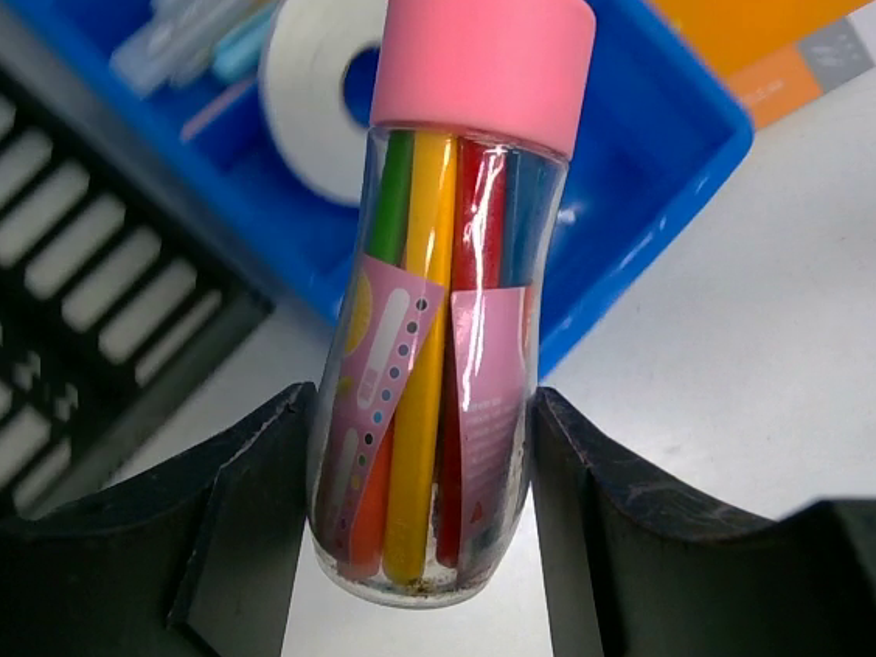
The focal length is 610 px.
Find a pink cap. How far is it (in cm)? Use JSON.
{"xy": [480, 39], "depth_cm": 11.1}
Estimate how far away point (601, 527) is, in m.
0.077
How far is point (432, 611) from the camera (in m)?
0.321
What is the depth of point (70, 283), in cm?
30.0
